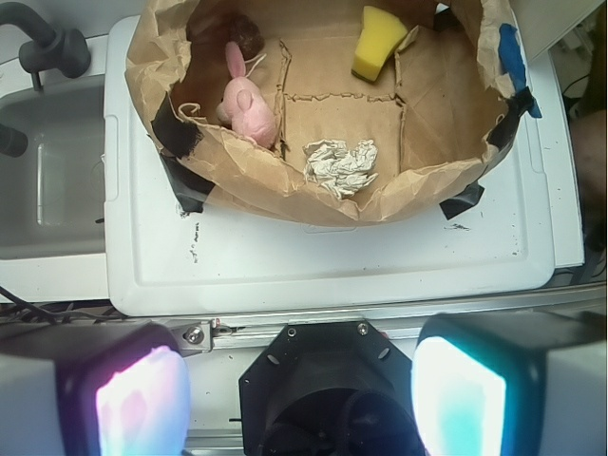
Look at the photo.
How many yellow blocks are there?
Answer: There is one yellow block.
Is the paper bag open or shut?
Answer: Wide open
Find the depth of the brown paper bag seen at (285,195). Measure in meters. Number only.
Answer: 0.162
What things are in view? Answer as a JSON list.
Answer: ["brown paper bag", "pink plush toy", "yellow block", "crumpled white paper", "dark reddish-brown object", "black tape", "blue tape", "white lid", "grey sink", "dark faucet", "gripper"]
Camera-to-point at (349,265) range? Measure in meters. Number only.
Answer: 0.279
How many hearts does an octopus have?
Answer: An octopus has three hearts.
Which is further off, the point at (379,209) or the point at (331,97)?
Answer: point at (331,97)
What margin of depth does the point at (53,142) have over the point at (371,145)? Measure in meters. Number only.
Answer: 0.141
